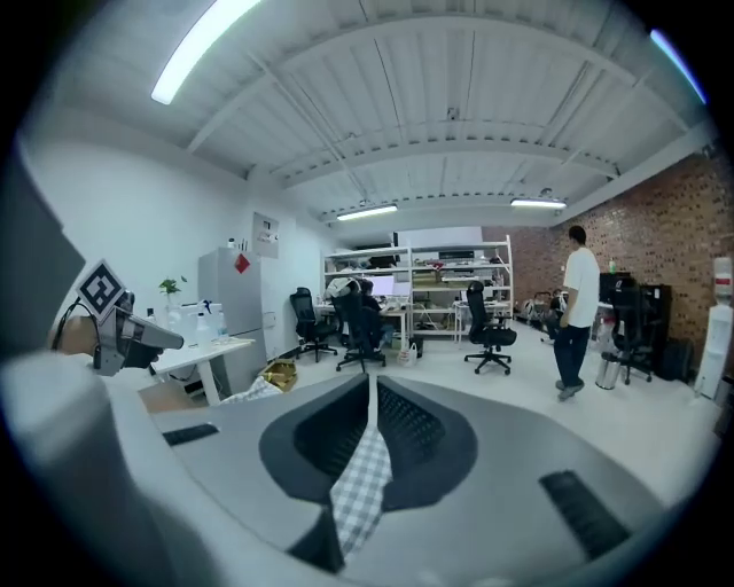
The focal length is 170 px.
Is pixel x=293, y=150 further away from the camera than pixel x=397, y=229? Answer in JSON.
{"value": false}
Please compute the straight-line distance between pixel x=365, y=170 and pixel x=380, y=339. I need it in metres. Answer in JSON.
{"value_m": 2.46}
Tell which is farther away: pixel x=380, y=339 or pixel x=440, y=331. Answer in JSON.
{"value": "pixel x=440, y=331"}
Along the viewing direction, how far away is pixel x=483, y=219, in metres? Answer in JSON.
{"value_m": 3.18}
